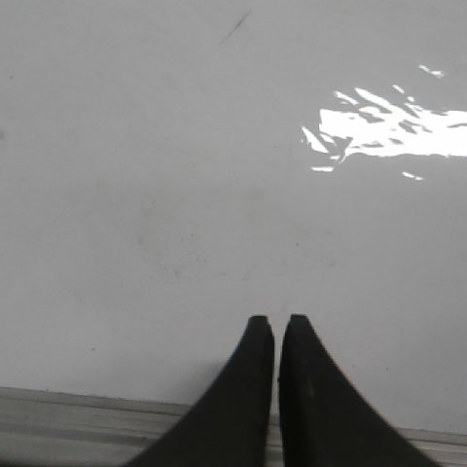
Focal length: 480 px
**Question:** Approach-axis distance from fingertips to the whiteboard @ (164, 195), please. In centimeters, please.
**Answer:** 5.1 cm or so.

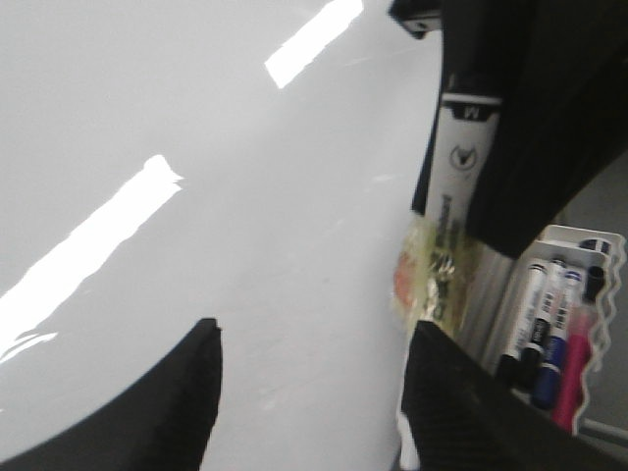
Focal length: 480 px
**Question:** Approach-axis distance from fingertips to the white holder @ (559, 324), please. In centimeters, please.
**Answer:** 26.7 cm or so.

